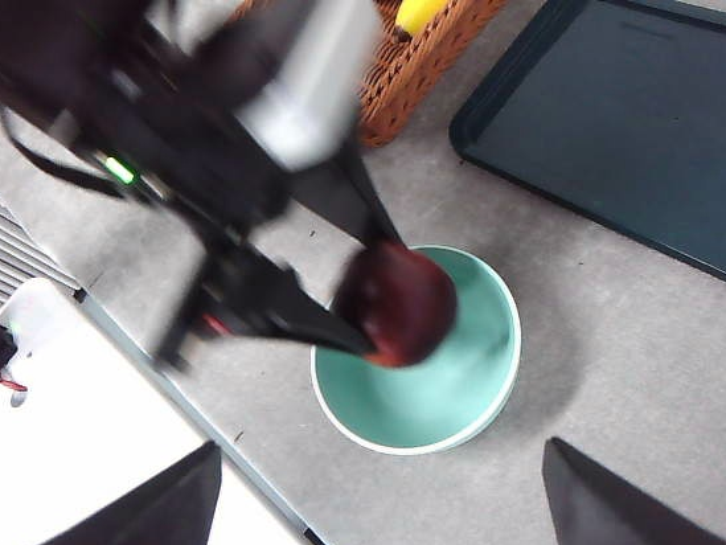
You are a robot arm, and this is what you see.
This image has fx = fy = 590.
depth to the plum (millimeters) ... 260
end effector lateral offset to the plum (millimeters; use signs: + is right) ... 9
